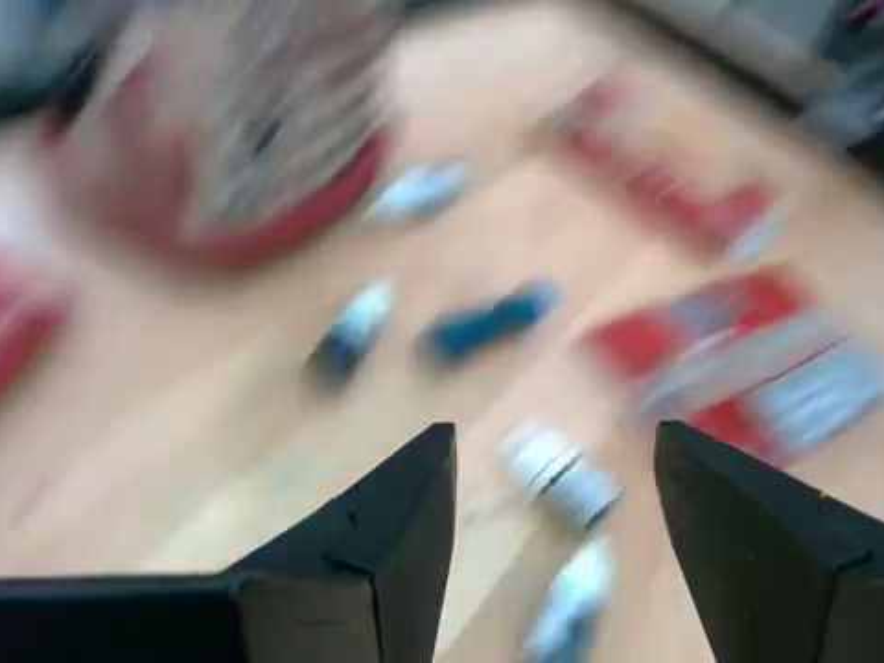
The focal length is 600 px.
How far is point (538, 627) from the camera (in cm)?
21.3
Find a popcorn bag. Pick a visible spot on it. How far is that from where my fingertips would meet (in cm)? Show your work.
Where the fingertips would meet: at (553, 441), depth ≈ 11.0 cm
Popcorn bag: at (218, 153), depth ≈ 21.7 cm
Forward = object depth - fingertip depth = 21.7 - 11.0 = 10.7 cm
Right of the fingertips ≈ -11.3 cm
Down from the fingertips ≈ -8.6 cm
Total distance = √(forward² + right² + down²) = √(10.7² + (-11.3)² + (-8.6)²) = 17.8 cm
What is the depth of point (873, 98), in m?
0.56
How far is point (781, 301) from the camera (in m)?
0.35
